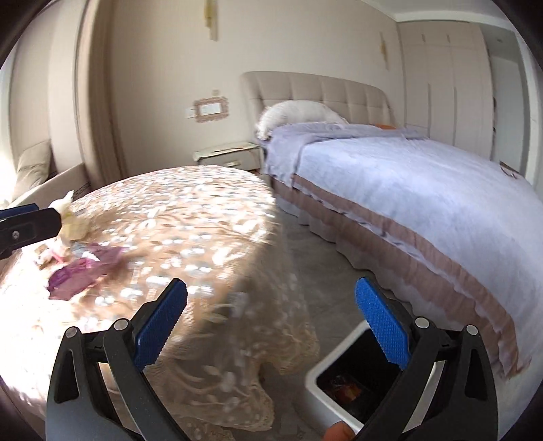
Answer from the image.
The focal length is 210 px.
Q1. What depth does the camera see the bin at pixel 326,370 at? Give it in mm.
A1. 305 mm

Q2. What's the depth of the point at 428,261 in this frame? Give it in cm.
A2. 51.5 cm

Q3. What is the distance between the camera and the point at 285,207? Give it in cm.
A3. 141.2 cm

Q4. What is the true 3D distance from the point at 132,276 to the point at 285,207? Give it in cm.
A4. 126.0 cm

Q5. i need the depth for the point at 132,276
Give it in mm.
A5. 189 mm

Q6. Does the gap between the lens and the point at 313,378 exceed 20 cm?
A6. yep

